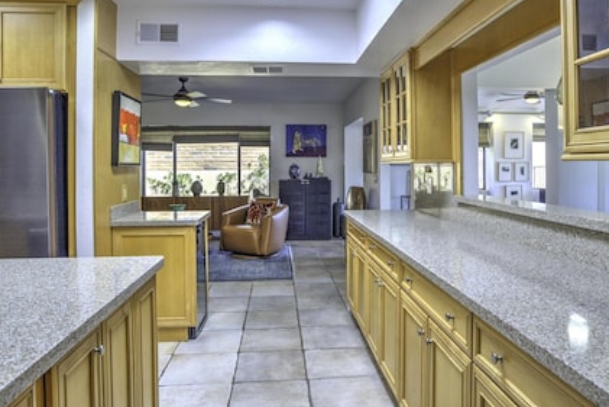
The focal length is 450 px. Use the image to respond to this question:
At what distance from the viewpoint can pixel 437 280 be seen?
1620 mm

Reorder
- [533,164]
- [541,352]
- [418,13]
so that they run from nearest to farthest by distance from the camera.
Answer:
1. [541,352]
2. [418,13]
3. [533,164]

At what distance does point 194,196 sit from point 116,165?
4.72 m

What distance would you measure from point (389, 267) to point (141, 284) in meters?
1.28

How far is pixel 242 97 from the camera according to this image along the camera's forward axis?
24.9 ft

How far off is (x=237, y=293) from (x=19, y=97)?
263cm

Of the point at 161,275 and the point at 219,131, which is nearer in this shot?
the point at 161,275

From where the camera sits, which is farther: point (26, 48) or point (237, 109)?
point (237, 109)

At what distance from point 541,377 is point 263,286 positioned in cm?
401

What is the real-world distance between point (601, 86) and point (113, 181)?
3.29 m

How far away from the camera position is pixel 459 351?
4.94ft

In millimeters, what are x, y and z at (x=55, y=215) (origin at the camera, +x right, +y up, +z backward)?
(-1624, -65, -3020)

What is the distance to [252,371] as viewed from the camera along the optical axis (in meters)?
2.92

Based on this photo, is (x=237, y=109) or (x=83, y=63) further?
(x=237, y=109)

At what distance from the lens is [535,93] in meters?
4.37

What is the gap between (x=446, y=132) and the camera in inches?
126

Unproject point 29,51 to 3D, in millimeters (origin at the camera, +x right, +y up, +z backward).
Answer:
(-1946, 1085, -3182)

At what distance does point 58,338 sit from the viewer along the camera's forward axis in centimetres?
112

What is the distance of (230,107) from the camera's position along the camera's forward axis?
8.25 m

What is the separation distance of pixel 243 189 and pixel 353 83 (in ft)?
10.8

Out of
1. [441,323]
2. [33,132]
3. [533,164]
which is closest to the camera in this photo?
[441,323]

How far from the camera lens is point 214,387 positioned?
8.96 feet

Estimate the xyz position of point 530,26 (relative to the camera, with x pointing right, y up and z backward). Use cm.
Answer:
(117, 91, -220)
